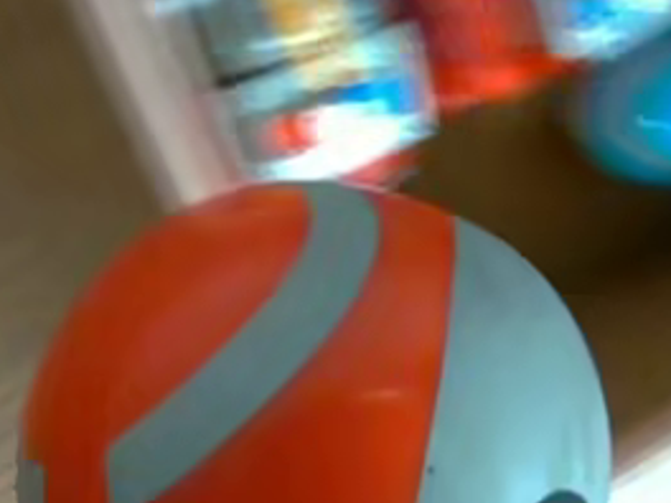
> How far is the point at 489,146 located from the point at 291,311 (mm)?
about 227mm
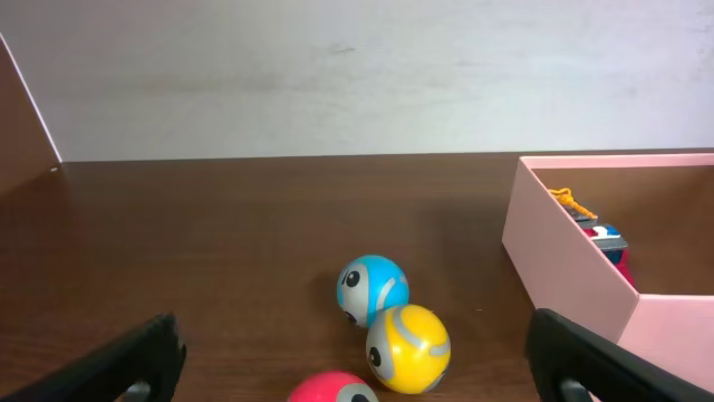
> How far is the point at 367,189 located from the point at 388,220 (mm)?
about 85mm
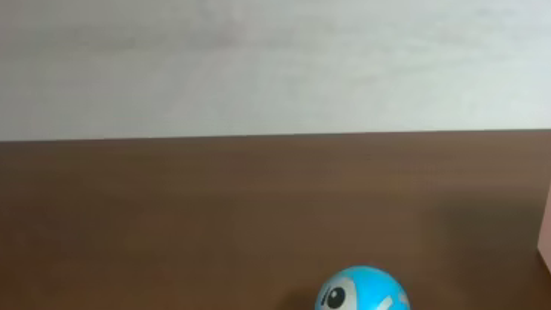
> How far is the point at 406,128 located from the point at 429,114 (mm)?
about 34mm
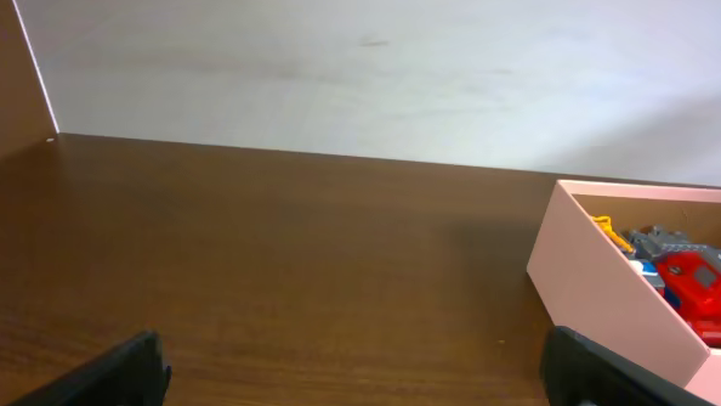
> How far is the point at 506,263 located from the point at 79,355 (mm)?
about 384mm
